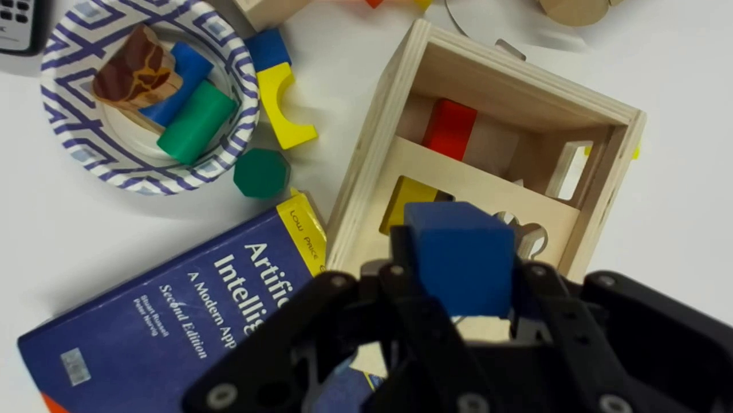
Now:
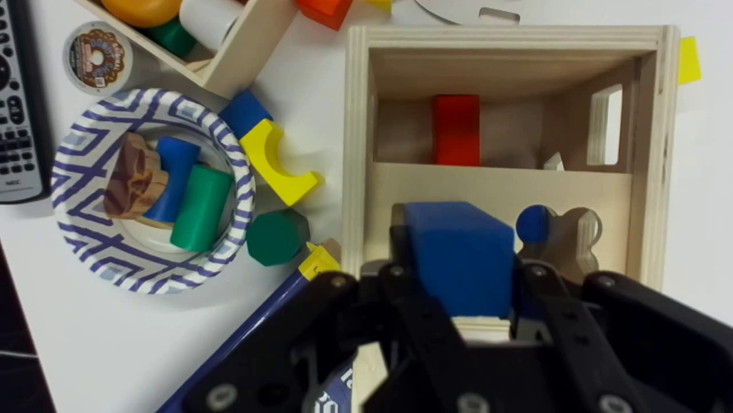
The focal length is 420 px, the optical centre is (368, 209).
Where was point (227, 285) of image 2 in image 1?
[198, 203]
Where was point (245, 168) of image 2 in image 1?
[254, 101]
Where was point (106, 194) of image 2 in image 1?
[97, 76]
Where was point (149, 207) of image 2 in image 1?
[150, 104]
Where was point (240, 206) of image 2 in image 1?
[239, 134]
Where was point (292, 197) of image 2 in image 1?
[289, 142]
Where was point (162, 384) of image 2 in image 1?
[95, 278]
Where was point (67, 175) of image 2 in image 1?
[67, 42]
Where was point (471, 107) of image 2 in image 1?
[469, 119]
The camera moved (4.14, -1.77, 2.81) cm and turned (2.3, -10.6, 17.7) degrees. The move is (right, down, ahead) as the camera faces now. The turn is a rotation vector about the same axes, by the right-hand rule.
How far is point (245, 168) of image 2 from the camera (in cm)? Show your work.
Same point in image 1: (254, 101)
Lens distortion: small
With the camera's turn undone = (254, 101) rotated by (-2.3, 10.6, -17.7) degrees = (310, 149)
Parallax in x = 310 - 245 = 65 px
Pixels from centre = 310 - 368 = -58 px
Depth = (focal length * move right - pixels from centre * move ahead) / parallax = (420 * 4.14 - (-58) * 2.81) / 65 = (1738.8 - (-162.98)) / 65 = 1901.78 / 65 = 29.3 cm
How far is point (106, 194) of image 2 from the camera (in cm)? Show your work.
Same point in image 1: (97, 76)
Lens distortion: small
With the camera's turn undone = (97, 76) rotated by (-2.3, 10.6, -17.7) degrees = (176, 174)
Parallax in x = 176 - 106 = 70 px
Pixels from centre = 176 - 368 = -192 px
Depth = (focal length * move right - pixels from centre * move ahead) / parallax = (420 * 4.14 - (-192) * 2.81) / 70 = (1738.8 - (-539.52)) / 70 = 2278.32 / 70 = 32.5 cm
